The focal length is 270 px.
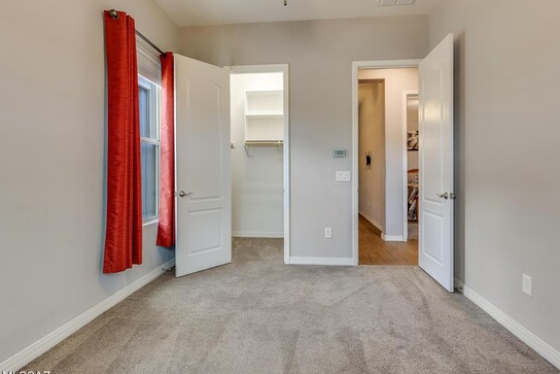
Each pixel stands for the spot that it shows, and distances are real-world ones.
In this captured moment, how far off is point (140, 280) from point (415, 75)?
4464mm

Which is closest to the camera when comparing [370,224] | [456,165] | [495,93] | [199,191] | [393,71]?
[495,93]

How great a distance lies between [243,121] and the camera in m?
4.36

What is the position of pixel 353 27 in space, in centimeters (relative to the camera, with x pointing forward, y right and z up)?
(303, 85, 183)

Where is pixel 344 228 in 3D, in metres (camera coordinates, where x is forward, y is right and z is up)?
(3.18, 0.76, -0.47)

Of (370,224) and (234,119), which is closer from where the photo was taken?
(234,119)

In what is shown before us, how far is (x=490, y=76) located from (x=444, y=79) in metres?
0.43

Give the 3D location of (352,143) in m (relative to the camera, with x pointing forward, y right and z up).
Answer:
(3.10, 0.84, 0.50)

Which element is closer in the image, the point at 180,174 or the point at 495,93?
the point at 495,93

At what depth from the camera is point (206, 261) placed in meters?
3.08

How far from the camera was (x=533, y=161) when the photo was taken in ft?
5.25

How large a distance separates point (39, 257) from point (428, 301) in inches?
109

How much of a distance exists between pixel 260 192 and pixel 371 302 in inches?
102

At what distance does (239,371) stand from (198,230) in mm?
1677

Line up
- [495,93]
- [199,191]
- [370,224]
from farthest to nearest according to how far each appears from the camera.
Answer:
[370,224] > [199,191] > [495,93]

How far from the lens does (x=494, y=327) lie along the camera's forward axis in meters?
1.88

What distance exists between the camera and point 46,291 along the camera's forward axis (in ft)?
5.74

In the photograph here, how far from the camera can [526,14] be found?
63.5 inches

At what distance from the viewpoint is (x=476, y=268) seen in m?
2.22

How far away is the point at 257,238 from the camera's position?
4415 mm

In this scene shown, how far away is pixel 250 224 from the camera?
451 cm

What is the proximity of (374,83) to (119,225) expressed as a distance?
4352mm
